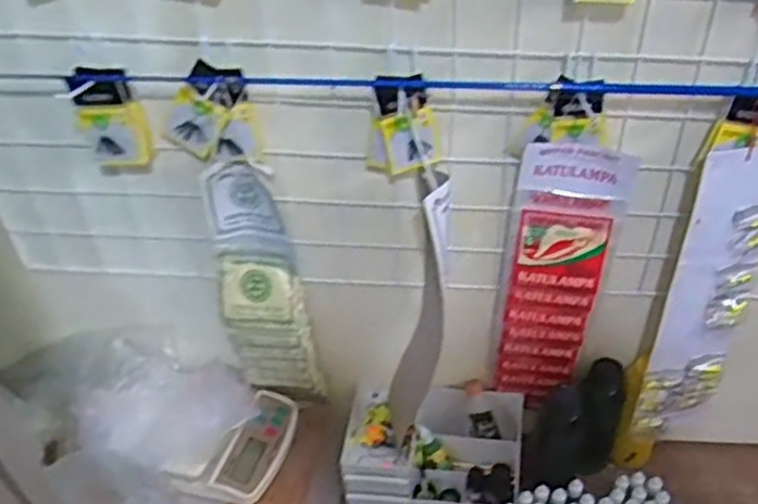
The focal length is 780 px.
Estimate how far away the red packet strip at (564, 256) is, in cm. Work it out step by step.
Edge pixels: (585, 145), (508, 392)
True size ≈ 30.3 cm
Apparent size = √((585 − 508)² + (392 − 145)²) = 259 px
Depth = focal length × true size ÷ apparent size = 780 × 30.3 ÷ 259 = 91.3 cm
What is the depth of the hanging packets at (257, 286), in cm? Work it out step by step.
Edge pixels: (225, 144), (282, 392)
True size ≈ 30.3 cm
Apparent size = √((282 − 225)² + (392 − 144)²) = 254 px
Depth = focal length × true size ÷ apparent size = 780 × 30.3 ÷ 254 = 93.0 cm
